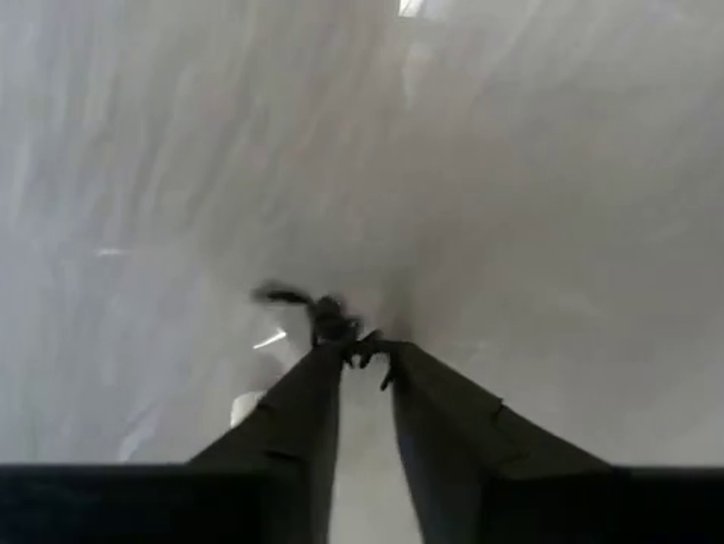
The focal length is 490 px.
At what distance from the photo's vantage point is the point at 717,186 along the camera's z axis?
0.097 m

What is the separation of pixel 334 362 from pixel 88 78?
6.4 centimetres

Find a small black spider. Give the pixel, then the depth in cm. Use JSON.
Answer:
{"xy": [328, 315], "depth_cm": 9.9}

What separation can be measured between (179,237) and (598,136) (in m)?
0.076

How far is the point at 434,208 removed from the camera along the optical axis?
9.1 cm

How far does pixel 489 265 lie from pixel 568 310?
0.022 m

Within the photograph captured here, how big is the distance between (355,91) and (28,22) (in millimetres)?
50

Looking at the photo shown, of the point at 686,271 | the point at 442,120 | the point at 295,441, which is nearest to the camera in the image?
the point at 295,441

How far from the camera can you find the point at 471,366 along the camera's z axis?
0.111 m

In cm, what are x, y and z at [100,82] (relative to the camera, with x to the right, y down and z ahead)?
(-4.1, -3.0, 7.4)

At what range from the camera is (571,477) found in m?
0.044

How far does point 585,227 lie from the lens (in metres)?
0.097

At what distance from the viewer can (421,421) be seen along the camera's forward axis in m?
0.082

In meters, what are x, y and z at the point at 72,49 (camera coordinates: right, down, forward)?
(-0.044, -0.034, 0.071)

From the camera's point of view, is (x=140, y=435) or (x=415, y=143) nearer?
(x=415, y=143)

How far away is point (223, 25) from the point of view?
72 mm

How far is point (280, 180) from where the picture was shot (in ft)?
0.279

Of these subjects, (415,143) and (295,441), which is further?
(415,143)
